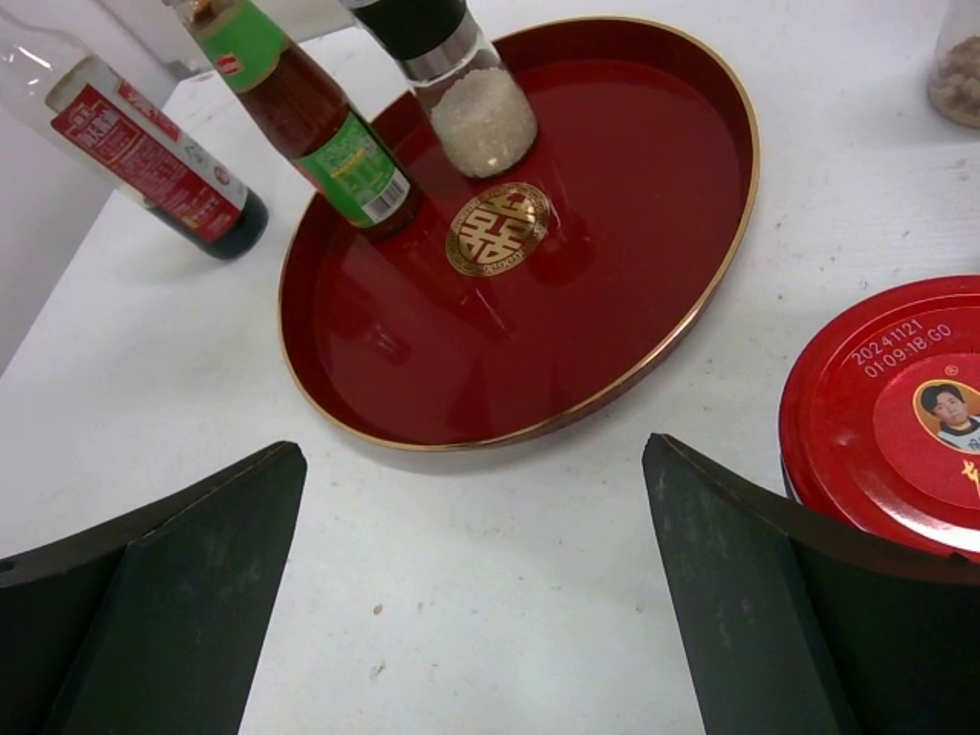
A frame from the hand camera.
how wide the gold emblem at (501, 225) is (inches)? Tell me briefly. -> Roughly 2.7 in.
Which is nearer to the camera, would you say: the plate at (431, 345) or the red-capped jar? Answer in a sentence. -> The red-capped jar is closest.
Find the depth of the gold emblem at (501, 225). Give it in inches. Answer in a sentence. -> Its depth is about 14.5 in.
